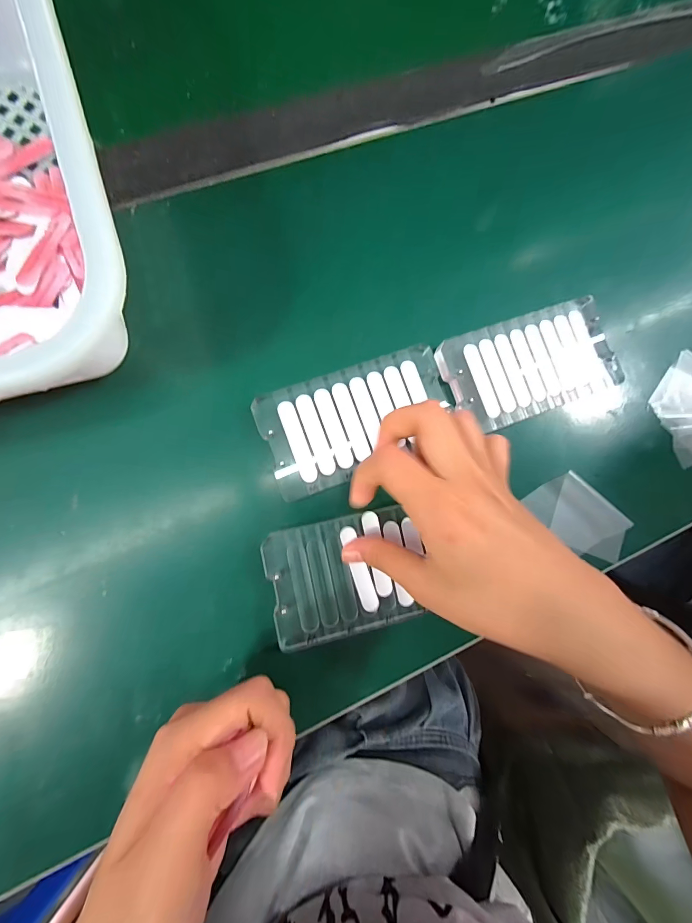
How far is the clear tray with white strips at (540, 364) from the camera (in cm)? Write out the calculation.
Endpoints: (451, 393), (604, 336)
Real span ≈ 11.5 cm
Apparent span = √((604 − 451)² + (393 − 336)²) = 163 px
Focal length ≈ 350 px
Distance from the camera = focal length × real span ÷ apparent span = 350 × 11.5 ÷ 163 = 24.7 cm
